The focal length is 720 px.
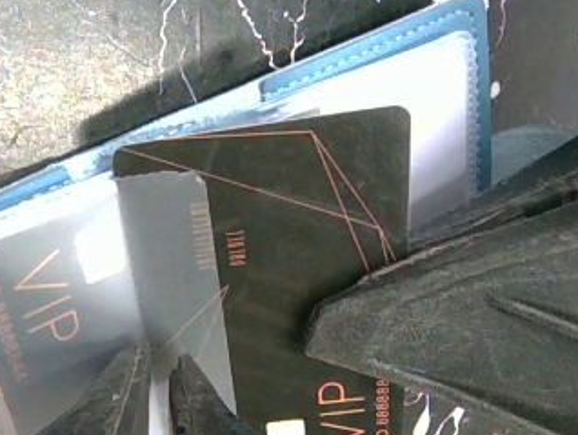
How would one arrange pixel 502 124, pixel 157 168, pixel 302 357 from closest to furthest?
pixel 157 168 → pixel 302 357 → pixel 502 124

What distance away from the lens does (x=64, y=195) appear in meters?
0.125

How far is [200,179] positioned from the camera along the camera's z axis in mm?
136

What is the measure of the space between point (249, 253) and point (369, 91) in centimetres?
4.4

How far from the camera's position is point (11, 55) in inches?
4.61

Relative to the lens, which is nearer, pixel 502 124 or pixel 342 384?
pixel 342 384

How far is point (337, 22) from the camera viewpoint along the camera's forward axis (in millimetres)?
158

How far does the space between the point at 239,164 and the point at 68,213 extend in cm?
3.3

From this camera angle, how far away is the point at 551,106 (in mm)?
216

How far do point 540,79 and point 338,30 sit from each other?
7.5cm

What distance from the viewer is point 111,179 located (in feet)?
0.426

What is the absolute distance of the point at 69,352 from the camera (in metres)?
0.132

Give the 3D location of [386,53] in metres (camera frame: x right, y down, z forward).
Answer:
(0.020, -0.035, 0.161)

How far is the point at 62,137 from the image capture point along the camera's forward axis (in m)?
0.128

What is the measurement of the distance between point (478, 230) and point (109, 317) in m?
0.074

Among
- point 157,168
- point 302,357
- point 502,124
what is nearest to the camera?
point 157,168

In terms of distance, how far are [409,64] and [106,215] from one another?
0.075 metres

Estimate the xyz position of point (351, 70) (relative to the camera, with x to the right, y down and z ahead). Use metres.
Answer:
(0.012, -0.031, 0.157)

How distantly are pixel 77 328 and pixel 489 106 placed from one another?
0.110m

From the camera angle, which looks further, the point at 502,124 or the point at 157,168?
the point at 502,124

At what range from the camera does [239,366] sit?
15.4 cm

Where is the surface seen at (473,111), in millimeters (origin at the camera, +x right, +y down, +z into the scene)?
(42, -24, 178)
